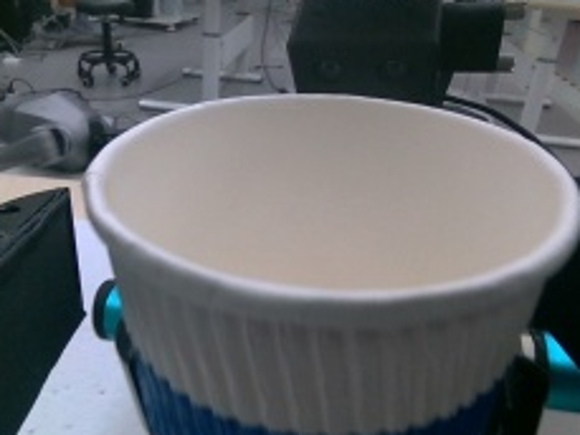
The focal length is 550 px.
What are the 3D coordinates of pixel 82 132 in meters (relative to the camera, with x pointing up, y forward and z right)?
(0.288, 1.822, -0.706)

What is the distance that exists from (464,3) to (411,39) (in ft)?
0.07

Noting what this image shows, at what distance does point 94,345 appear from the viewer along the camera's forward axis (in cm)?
34.5

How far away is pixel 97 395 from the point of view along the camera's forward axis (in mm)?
308

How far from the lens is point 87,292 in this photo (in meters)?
0.39

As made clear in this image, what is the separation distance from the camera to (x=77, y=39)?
12.470 ft

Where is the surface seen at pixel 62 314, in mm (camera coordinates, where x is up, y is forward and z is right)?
(-16, 90, -38)

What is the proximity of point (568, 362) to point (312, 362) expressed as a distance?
0.184 feet

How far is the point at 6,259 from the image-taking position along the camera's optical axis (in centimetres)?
7.5

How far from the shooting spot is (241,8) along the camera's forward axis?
3.03m

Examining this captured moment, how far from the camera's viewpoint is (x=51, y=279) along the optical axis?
8.8 centimetres

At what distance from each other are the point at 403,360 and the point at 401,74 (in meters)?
0.12

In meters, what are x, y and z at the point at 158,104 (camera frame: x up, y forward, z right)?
(0.573, 2.751, -0.671)

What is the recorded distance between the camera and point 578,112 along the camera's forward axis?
3185 millimetres

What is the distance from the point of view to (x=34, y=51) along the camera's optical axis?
3516mm

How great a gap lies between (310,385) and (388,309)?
0.01 meters

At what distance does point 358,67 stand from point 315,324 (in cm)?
12.3
